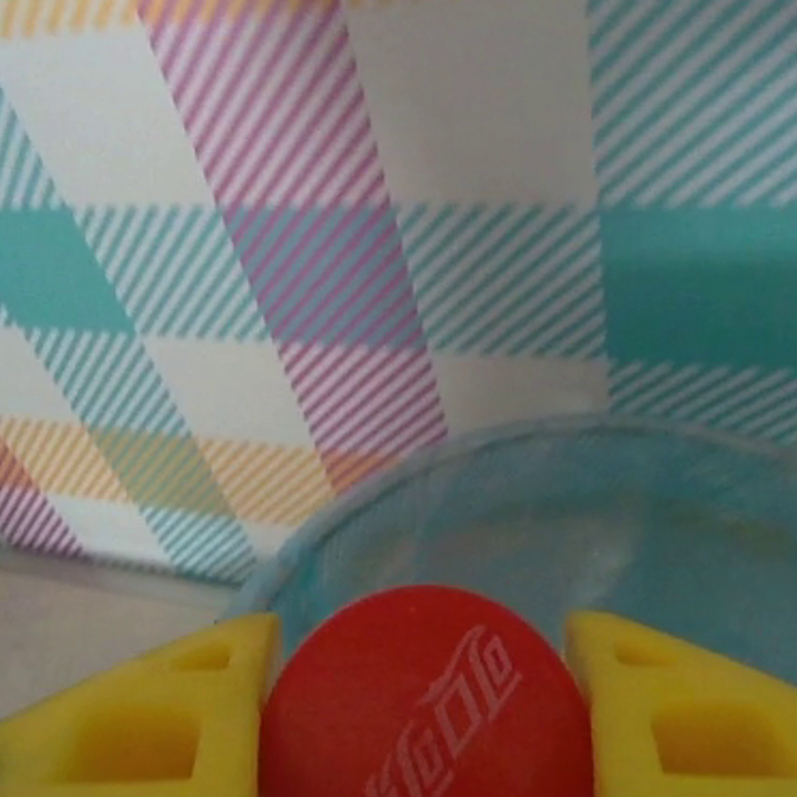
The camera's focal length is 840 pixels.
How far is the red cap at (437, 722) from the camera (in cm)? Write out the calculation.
Physical span ≈ 2.9 cm
Edges: (262, 722), (588, 722)
Span in the image = 588 - 262 = 326 px
Distance = focal length · physical span / span in the image = 840 · 2.9 / 326 = 7.5 cm
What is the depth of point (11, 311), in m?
0.498
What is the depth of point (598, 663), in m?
0.080
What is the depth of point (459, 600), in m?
0.079
